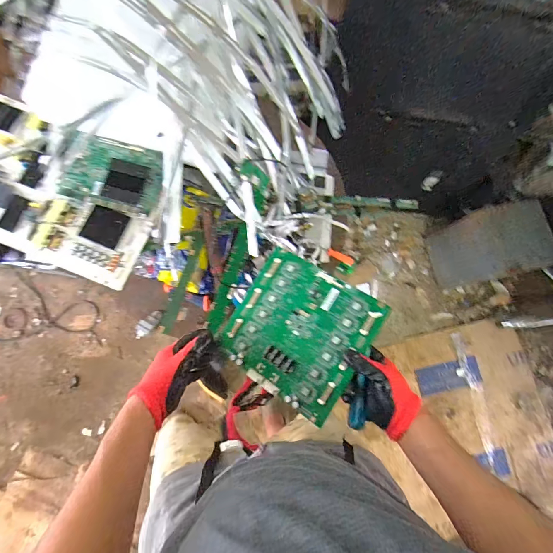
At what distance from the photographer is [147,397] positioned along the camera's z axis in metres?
0.42

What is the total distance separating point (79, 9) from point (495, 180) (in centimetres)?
148.8

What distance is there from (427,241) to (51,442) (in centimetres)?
169.7

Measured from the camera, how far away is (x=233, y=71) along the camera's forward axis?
639 mm

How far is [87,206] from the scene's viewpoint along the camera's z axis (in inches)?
26.06

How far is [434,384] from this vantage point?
4.303ft

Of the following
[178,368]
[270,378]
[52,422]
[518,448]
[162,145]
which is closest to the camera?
[178,368]

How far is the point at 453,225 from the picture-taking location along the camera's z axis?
4.087 feet

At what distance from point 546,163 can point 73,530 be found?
179.9 cm

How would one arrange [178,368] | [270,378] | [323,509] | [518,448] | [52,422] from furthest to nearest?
[518,448], [52,422], [270,378], [178,368], [323,509]

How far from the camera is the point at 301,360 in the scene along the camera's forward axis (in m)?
0.52

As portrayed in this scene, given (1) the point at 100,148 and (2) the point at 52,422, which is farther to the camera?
(2) the point at 52,422

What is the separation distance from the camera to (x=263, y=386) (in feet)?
1.69

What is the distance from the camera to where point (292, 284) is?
0.56m

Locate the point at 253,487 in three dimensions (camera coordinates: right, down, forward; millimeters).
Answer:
(-23, 215, 318)

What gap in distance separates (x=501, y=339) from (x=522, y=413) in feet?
1.02

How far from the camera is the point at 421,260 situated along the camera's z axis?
1411 millimetres

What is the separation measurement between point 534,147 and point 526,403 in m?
1.04

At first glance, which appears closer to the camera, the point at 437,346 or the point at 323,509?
the point at 323,509

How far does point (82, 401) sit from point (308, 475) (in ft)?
3.90

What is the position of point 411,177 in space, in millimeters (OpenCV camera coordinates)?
(543, -400, 1264)

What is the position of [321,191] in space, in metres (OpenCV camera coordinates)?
(0.135, -0.255, 0.933)

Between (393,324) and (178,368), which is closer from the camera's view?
(178,368)
